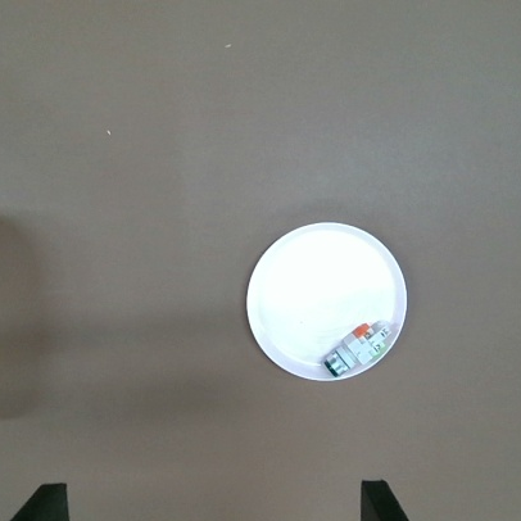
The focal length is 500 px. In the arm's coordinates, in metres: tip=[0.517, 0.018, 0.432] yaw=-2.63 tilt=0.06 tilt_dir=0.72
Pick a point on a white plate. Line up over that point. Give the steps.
White plate: at (295, 289)
Spot straight below the gripper: (257, 313)
Offset right in the image ≈ 0.044 m
Offset up in the image ≈ 0.028 m
Image right, in the arm's axes = (cos(yaw), sin(yaw)) = (cos(-2.63), sin(-2.63)) = (-0.872, -0.490)
Image up, in the arm's axes = (-sin(yaw), cos(yaw)) = (0.490, -0.872)
Move = offset right · image right + offset up · image up = 0.044 · (-0.872, -0.490) + 0.028 · (0.490, -0.872) = (-0.025, -0.046) m
Goal = tip + move = (0.517, 0.018) + (-0.025, -0.046) = (0.492, -0.028) m
Distance to move = √((-0.025)² + (-0.046)²) = 0.052 m
Lined up already (within 0.02 m)? 0.052 ≥ 0.02, so no
